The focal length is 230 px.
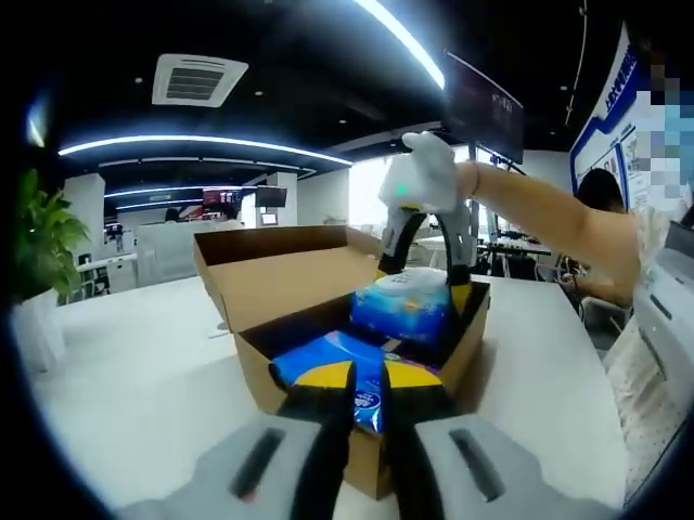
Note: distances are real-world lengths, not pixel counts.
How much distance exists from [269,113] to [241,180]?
337.0 cm

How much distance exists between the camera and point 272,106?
246.7 cm

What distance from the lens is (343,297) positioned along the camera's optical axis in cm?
27.7

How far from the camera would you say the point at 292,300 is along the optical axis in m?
0.239

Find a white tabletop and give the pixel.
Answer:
(141, 368)

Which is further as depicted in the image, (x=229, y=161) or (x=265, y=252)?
(x=229, y=161)

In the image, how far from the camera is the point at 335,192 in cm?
544.0

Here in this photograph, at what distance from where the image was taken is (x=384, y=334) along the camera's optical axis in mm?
228

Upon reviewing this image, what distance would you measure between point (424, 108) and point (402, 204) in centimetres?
375.5

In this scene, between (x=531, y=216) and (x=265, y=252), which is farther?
(x=265, y=252)

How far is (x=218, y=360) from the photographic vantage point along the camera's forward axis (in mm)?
257

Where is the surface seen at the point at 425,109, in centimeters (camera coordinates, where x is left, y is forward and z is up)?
(-100.2, 297.4, 247.2)

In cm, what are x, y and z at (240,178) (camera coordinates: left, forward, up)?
(337.5, 528.5, 233.3)

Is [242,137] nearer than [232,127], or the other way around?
[232,127]

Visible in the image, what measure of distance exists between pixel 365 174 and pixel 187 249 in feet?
15.713

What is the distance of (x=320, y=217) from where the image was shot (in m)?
5.697

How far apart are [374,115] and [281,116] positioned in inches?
59.45

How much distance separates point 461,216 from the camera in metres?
0.229
